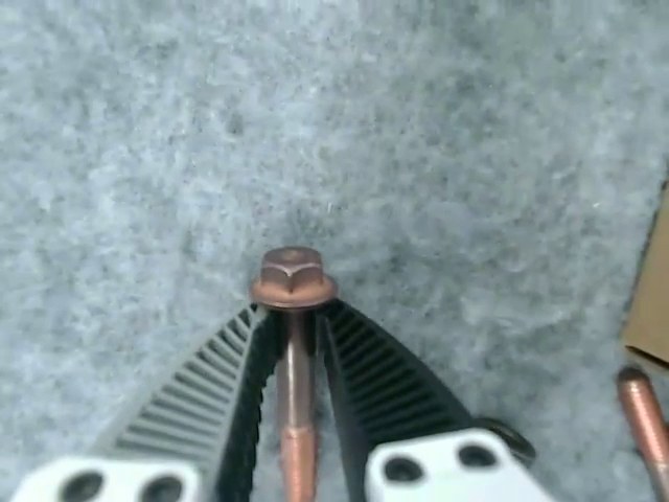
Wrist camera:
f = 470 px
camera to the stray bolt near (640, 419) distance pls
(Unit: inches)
5.4 inches
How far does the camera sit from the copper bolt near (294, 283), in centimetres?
11.0 centimetres
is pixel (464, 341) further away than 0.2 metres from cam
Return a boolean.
false
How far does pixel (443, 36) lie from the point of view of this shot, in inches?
4.8 inches
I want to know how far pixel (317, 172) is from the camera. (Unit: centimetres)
12.2 centimetres
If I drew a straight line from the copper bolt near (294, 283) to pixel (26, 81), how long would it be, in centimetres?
8.0 centimetres
